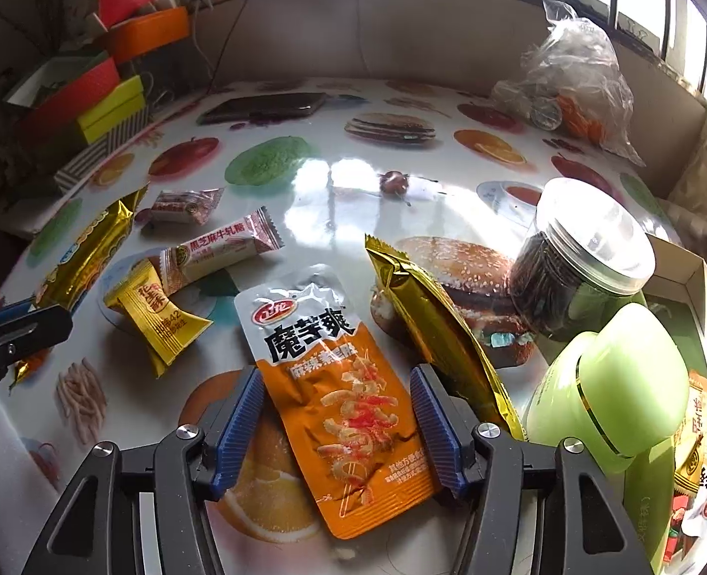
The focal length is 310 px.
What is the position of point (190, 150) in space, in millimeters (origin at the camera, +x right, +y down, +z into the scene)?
(-177, -153, 279)

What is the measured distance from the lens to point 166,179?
0.798 feet

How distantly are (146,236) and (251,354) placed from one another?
0.142 metres

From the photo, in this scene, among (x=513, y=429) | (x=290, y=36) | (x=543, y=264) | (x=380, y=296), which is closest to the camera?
(x=513, y=429)

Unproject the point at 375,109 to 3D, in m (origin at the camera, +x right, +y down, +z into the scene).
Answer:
(0.030, -0.215, 0.325)

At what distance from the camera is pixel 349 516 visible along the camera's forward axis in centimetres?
8.7

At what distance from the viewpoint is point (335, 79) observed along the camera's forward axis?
426 mm

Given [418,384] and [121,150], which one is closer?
[418,384]

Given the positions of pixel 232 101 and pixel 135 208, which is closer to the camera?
pixel 135 208

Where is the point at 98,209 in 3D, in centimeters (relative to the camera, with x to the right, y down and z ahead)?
(-25.8, -8.2, 22.5)

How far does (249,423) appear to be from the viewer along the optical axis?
9.6 centimetres

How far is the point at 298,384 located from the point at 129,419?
3.65 inches

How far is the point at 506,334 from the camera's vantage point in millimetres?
140

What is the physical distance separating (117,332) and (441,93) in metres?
0.485

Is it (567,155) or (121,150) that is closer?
(567,155)

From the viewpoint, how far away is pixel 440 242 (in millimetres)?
180

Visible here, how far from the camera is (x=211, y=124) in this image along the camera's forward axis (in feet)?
1.066

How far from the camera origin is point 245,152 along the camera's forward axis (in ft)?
0.856

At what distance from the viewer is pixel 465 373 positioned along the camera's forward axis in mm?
112

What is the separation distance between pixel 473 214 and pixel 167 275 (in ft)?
0.657

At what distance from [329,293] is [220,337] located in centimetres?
5.9

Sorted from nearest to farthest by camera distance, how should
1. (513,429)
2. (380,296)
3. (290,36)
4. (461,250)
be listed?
(513,429) → (380,296) → (461,250) → (290,36)

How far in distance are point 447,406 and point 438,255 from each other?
0.339 ft
